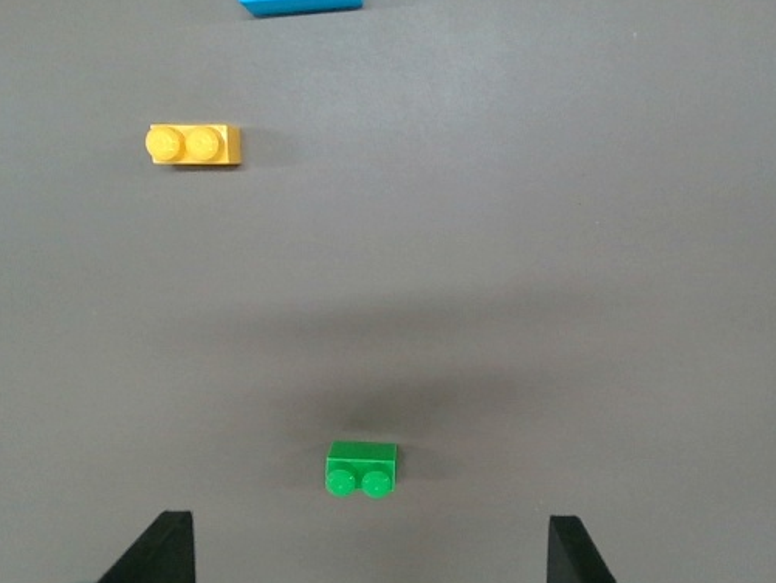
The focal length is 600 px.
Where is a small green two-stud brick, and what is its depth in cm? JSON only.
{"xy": [364, 467], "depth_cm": 53.8}
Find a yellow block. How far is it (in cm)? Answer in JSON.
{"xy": [171, 144], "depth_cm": 47.1}
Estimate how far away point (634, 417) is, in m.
0.57
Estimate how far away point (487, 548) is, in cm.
60.2
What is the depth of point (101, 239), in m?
0.54
